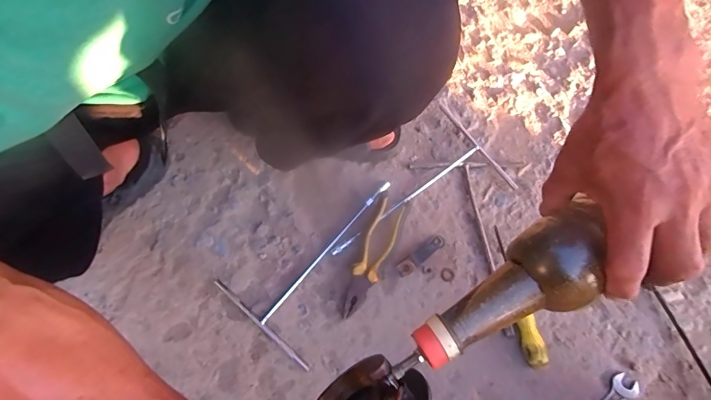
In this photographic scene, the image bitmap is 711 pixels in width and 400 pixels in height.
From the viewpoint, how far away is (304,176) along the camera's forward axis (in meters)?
0.625

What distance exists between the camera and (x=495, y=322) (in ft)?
0.935

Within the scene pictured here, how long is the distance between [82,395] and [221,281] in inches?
11.56

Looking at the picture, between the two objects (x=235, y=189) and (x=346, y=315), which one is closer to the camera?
(x=346, y=315)

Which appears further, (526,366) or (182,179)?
(182,179)

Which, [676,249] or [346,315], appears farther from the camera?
[346,315]

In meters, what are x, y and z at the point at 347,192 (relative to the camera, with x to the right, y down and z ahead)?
(-0.013, -0.012, 0.618)

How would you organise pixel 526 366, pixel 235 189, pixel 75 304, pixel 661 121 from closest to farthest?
pixel 661 121 < pixel 75 304 < pixel 526 366 < pixel 235 189

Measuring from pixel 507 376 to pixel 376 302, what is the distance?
0.210 m

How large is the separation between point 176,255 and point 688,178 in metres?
0.607

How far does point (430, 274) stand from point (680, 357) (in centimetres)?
37.3

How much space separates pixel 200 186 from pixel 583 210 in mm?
542

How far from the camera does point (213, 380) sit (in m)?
0.537

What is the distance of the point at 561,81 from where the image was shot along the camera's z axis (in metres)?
0.680

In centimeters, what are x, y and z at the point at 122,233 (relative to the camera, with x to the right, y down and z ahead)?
(-36.8, 5.3, 60.2)

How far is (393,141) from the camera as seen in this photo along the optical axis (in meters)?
0.615

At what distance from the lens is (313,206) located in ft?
2.003

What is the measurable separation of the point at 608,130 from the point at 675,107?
0.039 metres

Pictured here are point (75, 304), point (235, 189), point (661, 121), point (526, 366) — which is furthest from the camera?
point (235, 189)

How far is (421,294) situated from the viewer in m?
0.571

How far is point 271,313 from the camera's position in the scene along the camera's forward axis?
0.565 m

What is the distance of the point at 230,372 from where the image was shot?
21.32 inches

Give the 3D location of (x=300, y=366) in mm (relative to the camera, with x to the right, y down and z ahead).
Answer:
(-78, 234, 538)
